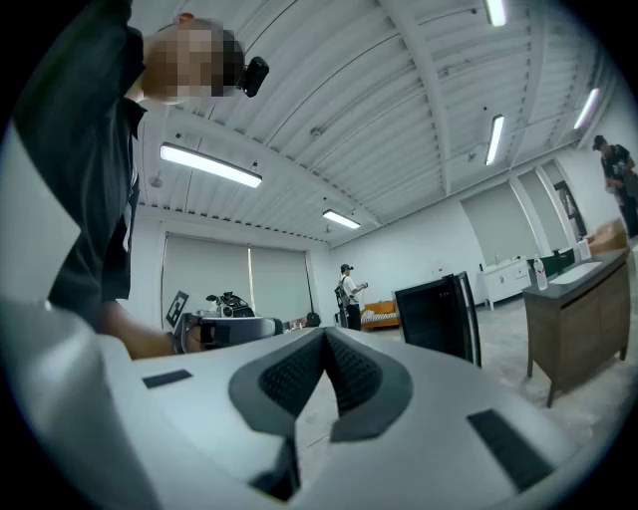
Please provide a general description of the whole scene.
The photo is a fisheye view of a bright room with white walls, a corrugated white ceiling and long tube lights, seen from above a pale gripper with dark jaws. A person in dark clothing with head-mounted equipment is close by on the left, while two other people stand farther away. Furniture, including a wooden desk with a bottle on it, is arranged around the room.

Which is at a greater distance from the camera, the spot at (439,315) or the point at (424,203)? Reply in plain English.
The more distant is the point at (424,203).

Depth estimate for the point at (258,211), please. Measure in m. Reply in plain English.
The depth is 2.68 m.

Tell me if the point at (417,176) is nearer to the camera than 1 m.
no

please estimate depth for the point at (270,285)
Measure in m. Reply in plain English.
Somewhere near 3.36 m.

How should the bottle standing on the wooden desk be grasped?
Gently around its sides, keeping it upright.

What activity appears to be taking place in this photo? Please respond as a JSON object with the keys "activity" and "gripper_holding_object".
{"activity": "people standing in a large room, with a gripper-mounted camera in use", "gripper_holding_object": false}

